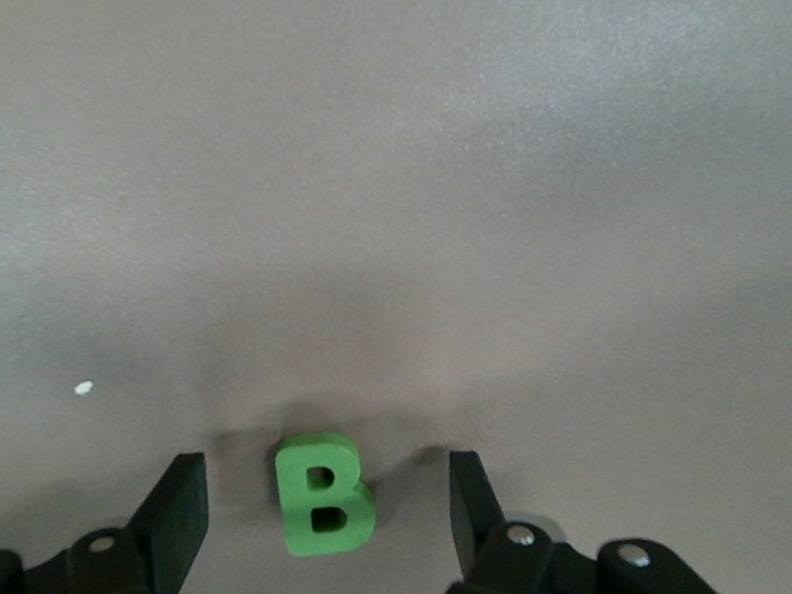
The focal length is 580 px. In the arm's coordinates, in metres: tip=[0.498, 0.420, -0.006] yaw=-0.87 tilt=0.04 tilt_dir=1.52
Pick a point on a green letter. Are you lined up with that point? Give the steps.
Green letter: pixel (323, 494)
Where the gripper would land: (326, 474)
Error right in the image ~ 0.000 m
Error up in the image ~ -0.001 m
Image right, in the arm's axes = (cos(yaw), sin(yaw)) = (cos(-0.87), sin(-0.87)) = (0.645, -0.764)
Image up, in the arm's axes = (-sin(yaw), cos(yaw)) = (0.764, 0.645)
Move = error right * image right + error up * image up = 0.000 * (0.645, -0.764) + (-0.001) * (0.764, 0.645) = (-0.001, -0.001) m
Target = tip + move = (0.498, 0.420) + (-0.001, -0.001) = (0.497, 0.419) m
Length of the move = sqrt((-0.001)**2 + (-0.001)**2) = 0.001 m
Lined up (within 0.02 m)? 0.001 < 0.02, so yes
